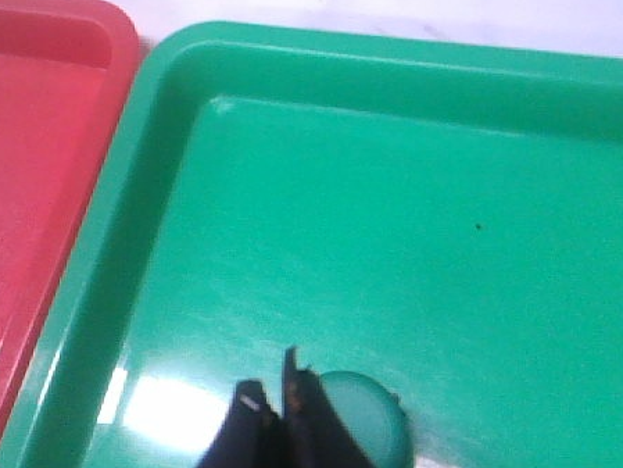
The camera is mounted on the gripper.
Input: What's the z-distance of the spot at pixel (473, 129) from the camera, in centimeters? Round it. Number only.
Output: 31
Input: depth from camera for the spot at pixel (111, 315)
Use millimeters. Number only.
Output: 297
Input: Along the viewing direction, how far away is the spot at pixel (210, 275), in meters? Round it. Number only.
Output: 0.31
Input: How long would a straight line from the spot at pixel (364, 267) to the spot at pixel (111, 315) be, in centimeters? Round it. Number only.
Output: 11
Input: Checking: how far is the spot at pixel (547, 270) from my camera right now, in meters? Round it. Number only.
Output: 0.29
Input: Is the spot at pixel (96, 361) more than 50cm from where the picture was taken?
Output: No
